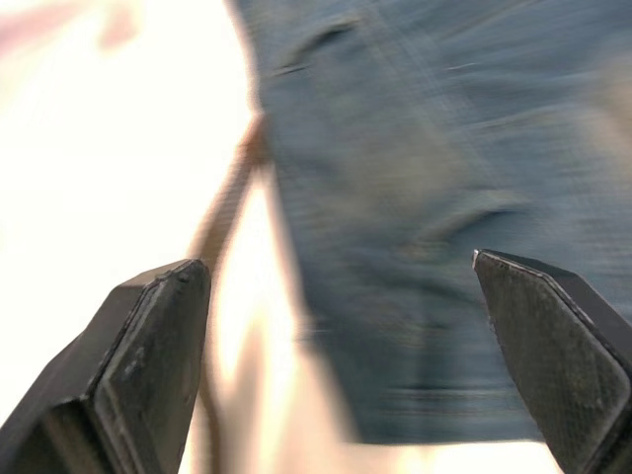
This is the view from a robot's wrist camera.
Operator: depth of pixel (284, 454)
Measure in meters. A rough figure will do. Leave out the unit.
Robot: 0.17
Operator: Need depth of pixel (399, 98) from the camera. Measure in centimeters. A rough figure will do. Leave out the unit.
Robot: 23
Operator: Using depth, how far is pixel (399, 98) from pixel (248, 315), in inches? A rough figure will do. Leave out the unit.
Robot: 6
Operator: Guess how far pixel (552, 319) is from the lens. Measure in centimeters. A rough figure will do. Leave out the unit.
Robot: 7
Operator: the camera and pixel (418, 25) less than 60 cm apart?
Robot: yes
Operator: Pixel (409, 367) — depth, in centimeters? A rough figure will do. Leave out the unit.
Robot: 16
